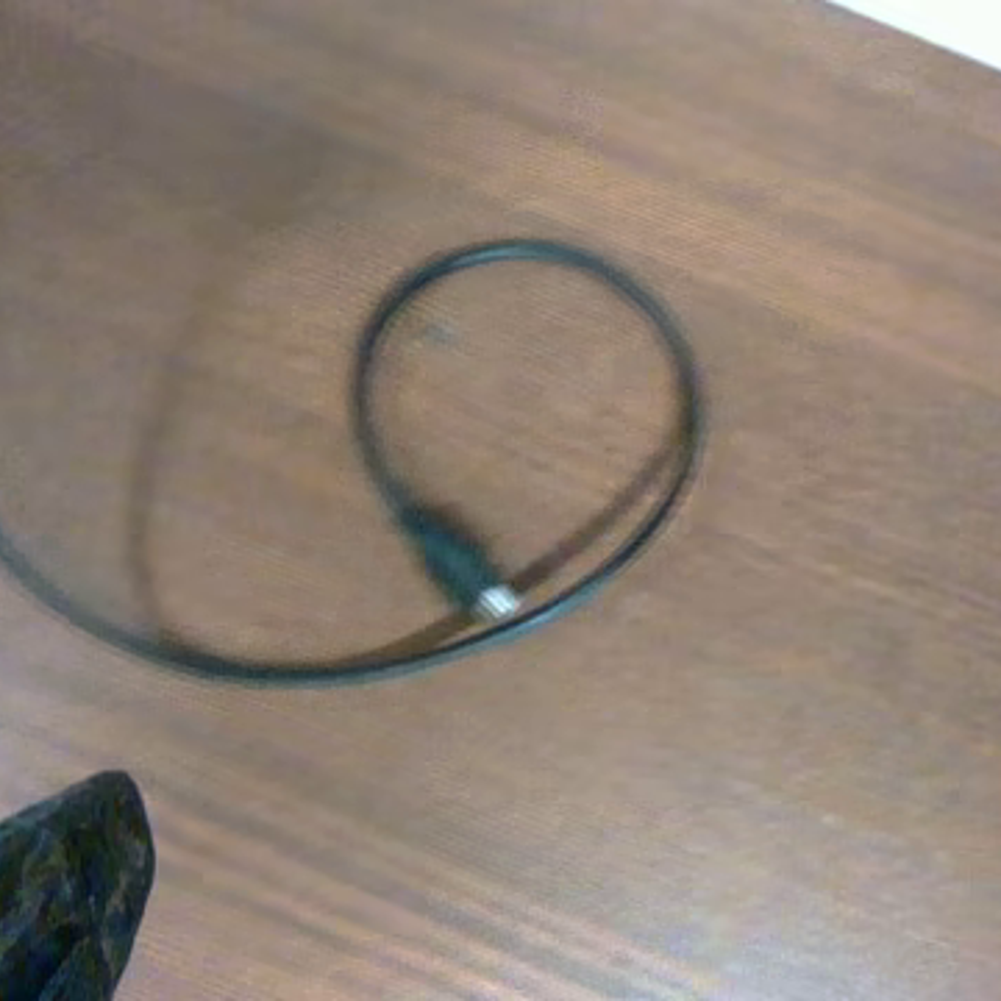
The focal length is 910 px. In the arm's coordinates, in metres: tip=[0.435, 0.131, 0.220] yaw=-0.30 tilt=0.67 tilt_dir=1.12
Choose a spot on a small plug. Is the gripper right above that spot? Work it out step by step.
Small plug: at (457, 565)
Where the gripper would land: (518, 746)
Offset right in the picture ≈ -0.024 m
Offset up in the picture ≈ 0.063 m
Picture right, in the arm's axes = (cos(yaw), sin(yaw)) = (cos(-0.30), sin(-0.30)) = (0.955, -0.296)
Picture up, in the arm's axes = (-sin(yaw), cos(yaw)) = (0.296, 0.955)
Move = offset right × picture right + offset up × picture up = -0.024 × (0.955, -0.296) + 0.063 × (0.296, 0.955) = (-0.004, 0.067) m
Goal = tip + move = (0.435, 0.131) + (-0.004, 0.067) = (0.431, 0.198) m
Distance to move = √((-0.004)² + 0.067²) = 0.067 m
Lined up (within 0.02 m)? 0.067 ≥ 0.02, so no
